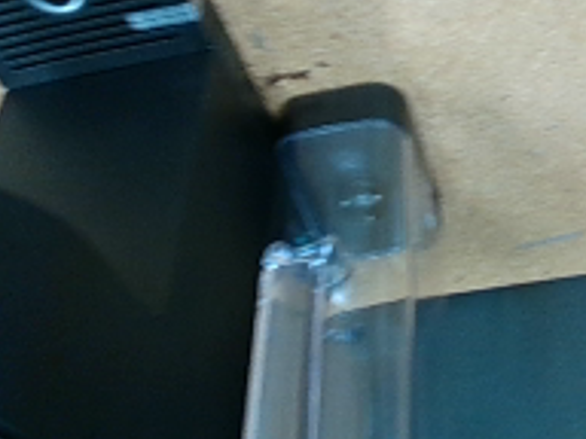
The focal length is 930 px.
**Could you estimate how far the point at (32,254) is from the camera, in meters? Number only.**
0.304

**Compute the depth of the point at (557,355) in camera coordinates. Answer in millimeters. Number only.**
617

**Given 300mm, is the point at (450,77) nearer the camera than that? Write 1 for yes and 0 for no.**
0

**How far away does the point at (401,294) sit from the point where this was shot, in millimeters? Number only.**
444

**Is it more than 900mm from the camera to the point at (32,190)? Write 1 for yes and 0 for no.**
0

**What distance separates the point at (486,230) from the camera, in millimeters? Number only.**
609

